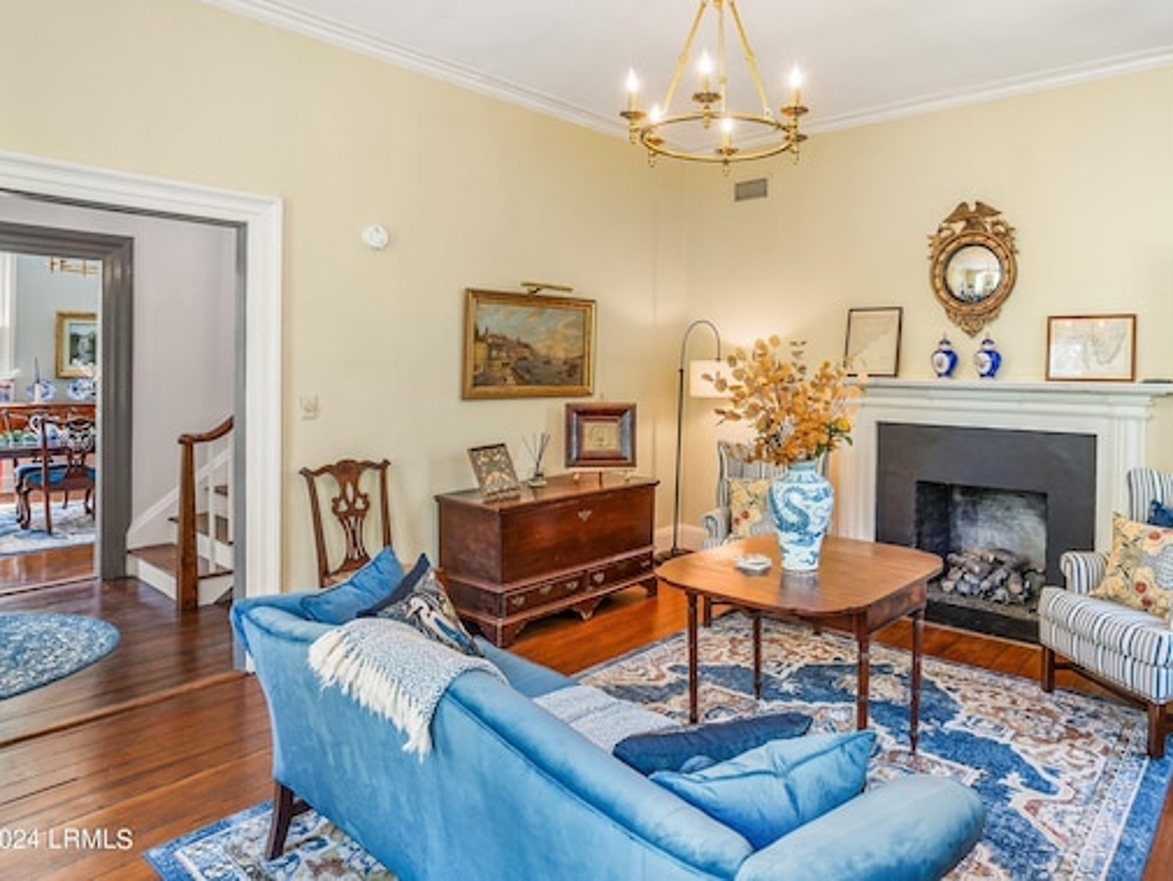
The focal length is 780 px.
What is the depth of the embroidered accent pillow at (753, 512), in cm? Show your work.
Edges: (750, 479), (750, 536)
Physical size ≈ 35.8 cm
Size in the image = 536 - 479 = 57 px
Distance from the camera = focal length × physical size / size in the image = 780 × 35.8 / 57 = 489.9 cm
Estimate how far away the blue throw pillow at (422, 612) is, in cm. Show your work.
Edges: (378, 611), (480, 655)
Physical size ≈ 32.5 cm
Size in the image = √((480 - 378)² + (655 - 611)²) = 111 px
Distance from the camera = focal length × physical size / size in the image = 780 × 32.5 / 111 = 228.4 cm
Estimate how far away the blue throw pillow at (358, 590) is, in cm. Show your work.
Edges: (305, 617), (398, 559)
Physical size ≈ 33.2 cm
Size in the image = √((398 - 305)² + (617 - 559)²) = 110 px
Distance from the camera = focal length × physical size / size in the image = 780 × 33.2 / 110 = 235.4 cm
